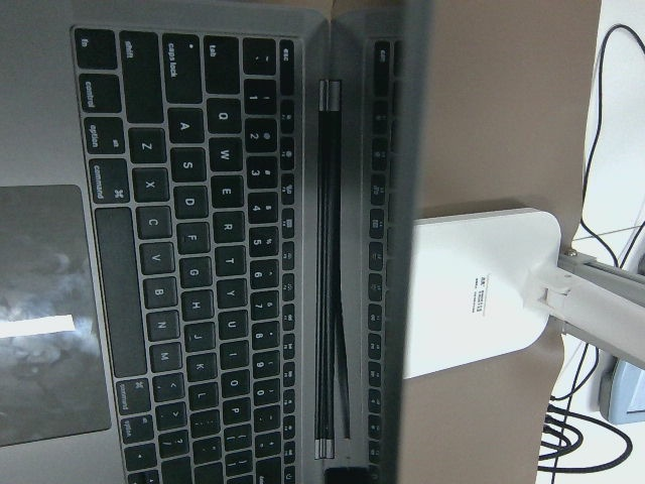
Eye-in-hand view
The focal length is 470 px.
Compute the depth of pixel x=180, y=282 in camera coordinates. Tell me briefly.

The camera is 268 mm from pixel x=180, y=282.

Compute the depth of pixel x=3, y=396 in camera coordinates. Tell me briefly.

The camera is 242 mm from pixel x=3, y=396.

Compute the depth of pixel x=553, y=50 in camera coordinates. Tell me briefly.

The camera is 354 mm from pixel x=553, y=50.

